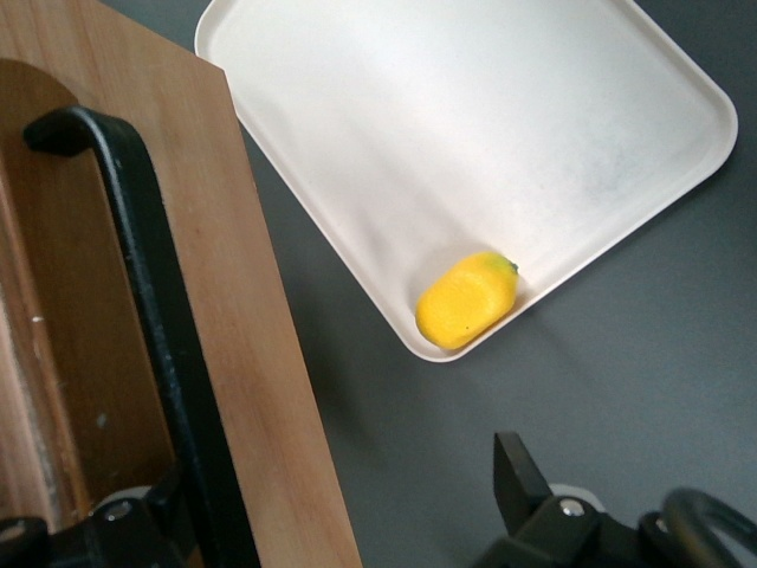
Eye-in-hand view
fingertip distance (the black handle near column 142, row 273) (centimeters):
8.6
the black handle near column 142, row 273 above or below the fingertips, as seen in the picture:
above
